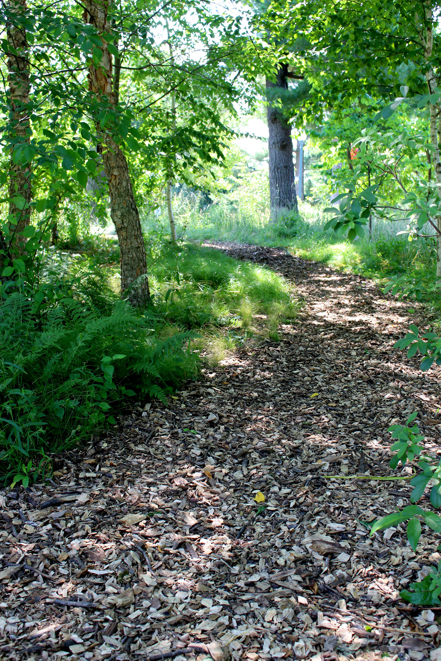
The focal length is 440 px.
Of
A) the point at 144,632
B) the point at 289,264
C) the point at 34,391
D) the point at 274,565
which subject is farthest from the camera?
the point at 289,264

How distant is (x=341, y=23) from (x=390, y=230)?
4618mm

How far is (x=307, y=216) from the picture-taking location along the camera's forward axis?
1191 centimetres

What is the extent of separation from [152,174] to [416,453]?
6094 millimetres

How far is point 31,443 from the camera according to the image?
2.31 metres

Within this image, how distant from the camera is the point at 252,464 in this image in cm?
256

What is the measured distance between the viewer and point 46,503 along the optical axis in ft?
6.95

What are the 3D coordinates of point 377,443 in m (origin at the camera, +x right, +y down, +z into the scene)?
(0.95, 0.69, 2.71)

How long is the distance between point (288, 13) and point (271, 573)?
548 cm

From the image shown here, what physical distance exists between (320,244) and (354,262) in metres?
1.41

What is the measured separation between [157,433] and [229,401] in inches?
26.1

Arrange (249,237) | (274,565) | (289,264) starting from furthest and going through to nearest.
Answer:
(249,237) → (289,264) → (274,565)

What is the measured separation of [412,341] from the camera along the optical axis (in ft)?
5.82

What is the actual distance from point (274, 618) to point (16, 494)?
1335 millimetres

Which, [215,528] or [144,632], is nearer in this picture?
[144,632]

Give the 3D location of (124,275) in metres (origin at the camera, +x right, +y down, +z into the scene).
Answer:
(-0.95, -0.54, 4.39)

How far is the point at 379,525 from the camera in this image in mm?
1228

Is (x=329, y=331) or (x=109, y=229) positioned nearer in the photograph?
(x=329, y=331)

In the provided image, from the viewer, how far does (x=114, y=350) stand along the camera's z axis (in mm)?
2881

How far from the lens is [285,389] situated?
11.5 feet

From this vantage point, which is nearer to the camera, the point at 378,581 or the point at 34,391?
the point at 378,581

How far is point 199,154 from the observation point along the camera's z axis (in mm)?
4324

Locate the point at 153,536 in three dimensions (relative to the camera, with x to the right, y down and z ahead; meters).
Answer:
(-0.30, 0.92, 1.98)
